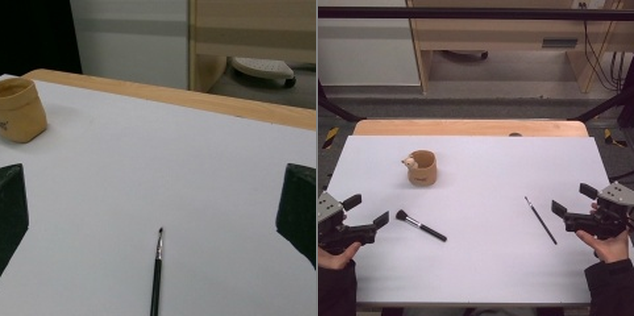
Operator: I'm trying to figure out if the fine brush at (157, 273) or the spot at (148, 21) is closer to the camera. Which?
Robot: fine brush at (157, 273)
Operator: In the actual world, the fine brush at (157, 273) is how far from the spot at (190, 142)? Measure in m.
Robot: 0.193
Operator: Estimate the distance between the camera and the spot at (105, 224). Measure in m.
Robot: 0.286
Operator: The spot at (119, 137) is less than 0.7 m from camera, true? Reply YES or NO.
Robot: YES
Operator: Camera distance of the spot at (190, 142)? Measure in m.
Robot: 0.389
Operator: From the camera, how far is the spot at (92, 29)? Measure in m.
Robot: 1.641
